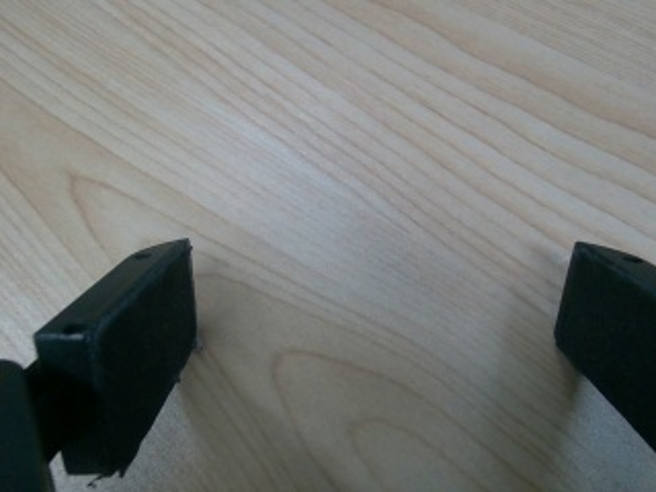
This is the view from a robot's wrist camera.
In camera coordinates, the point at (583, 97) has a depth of 13 cm.
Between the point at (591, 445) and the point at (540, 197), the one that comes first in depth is the point at (591, 445).
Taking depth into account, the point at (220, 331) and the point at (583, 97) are 12 cm apart.
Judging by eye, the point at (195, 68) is 14 cm from the camera.
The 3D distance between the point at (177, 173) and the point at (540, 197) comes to 10 cm.
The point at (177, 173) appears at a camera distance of 12 cm.
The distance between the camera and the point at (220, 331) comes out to 10 cm.
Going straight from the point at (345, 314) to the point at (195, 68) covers 9 cm.
